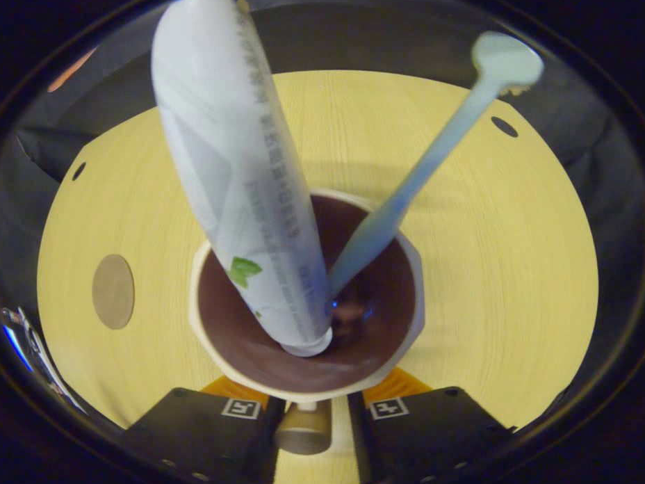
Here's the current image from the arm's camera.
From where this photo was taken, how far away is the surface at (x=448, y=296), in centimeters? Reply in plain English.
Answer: The surface at (x=448, y=296) has a depth from the camera of 16.9 centimeters.
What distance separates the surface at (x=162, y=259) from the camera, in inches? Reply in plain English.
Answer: From the viewpoint of this photo, the surface at (x=162, y=259) is 7.3 inches away.
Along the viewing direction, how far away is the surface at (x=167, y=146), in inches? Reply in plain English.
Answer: Along the camera's viewing axis, the surface at (x=167, y=146) is 9.5 inches out.
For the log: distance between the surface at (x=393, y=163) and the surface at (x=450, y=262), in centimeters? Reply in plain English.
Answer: Measured in 3D, the distance from the surface at (x=393, y=163) to the surface at (x=450, y=262) is 12.7 centimeters.
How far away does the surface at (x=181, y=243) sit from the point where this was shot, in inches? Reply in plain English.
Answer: In this image, the depth of the surface at (x=181, y=243) is roughly 7.5 inches.
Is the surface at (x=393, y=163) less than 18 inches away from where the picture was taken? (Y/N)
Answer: Y
